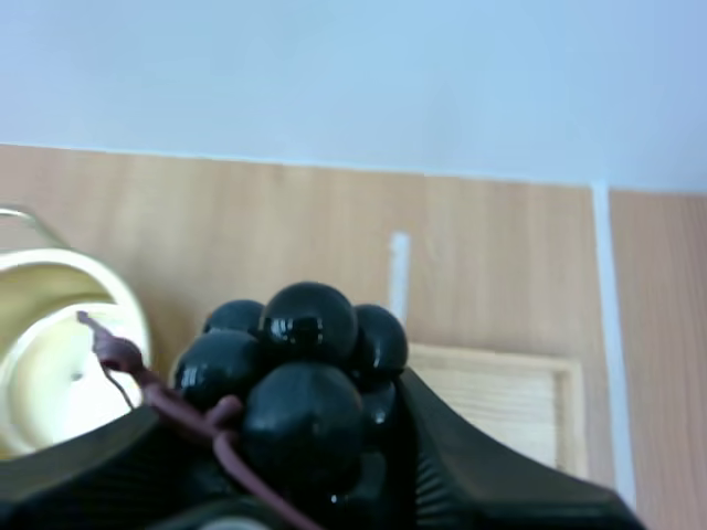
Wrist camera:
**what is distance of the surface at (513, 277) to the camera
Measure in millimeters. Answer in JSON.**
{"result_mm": 336}

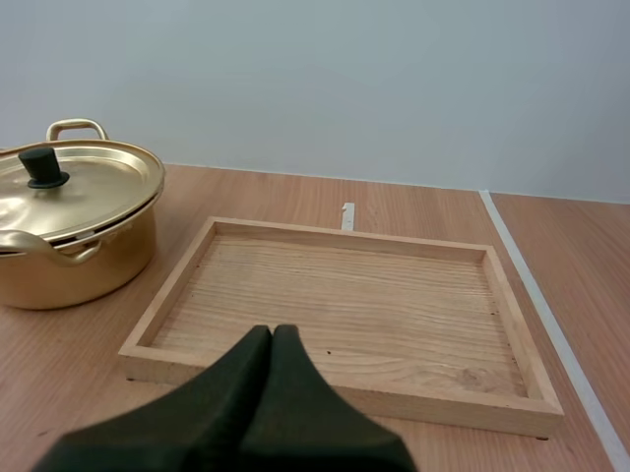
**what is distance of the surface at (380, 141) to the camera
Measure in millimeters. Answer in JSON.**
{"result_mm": 450}

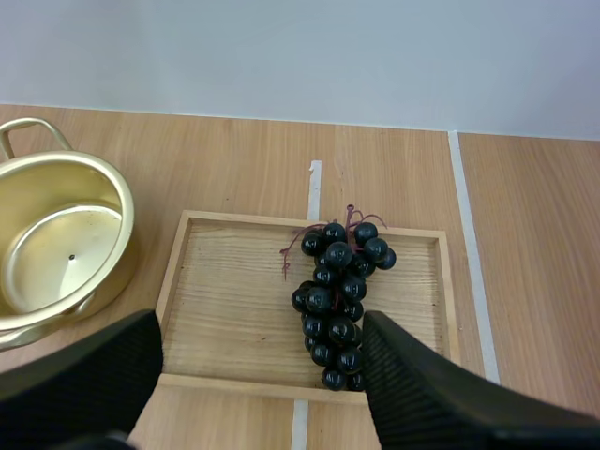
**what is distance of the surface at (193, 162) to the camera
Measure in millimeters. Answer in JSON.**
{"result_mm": 416}

